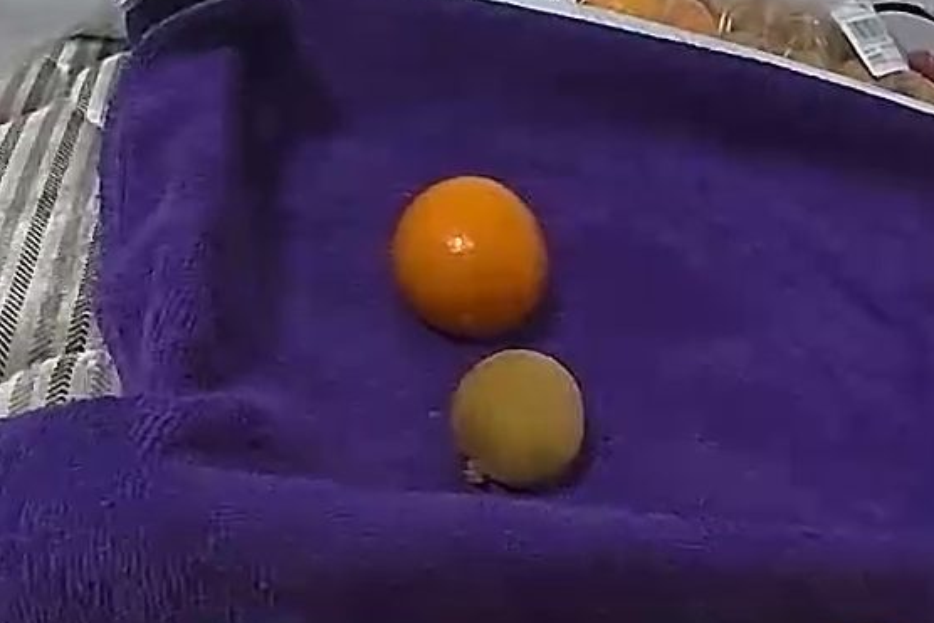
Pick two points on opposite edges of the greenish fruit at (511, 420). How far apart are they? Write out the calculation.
Actual size ≈ 2.5 cm
Edges: (449, 420), (585, 420)
Apparent size = 585 - 449 = 136 px
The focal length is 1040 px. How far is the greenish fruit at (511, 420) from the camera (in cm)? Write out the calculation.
Depth = focal length × actual size / apparent size = 1040 × 2.5 / 136 = 19.1 cm
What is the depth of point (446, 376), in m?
0.21
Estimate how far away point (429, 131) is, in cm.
29.1
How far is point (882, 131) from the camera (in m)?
0.34
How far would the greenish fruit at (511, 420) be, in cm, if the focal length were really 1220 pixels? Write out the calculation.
Depth = focal length × actual size / apparent size = 1220 × 2.5 / 136 = 22.4 cm
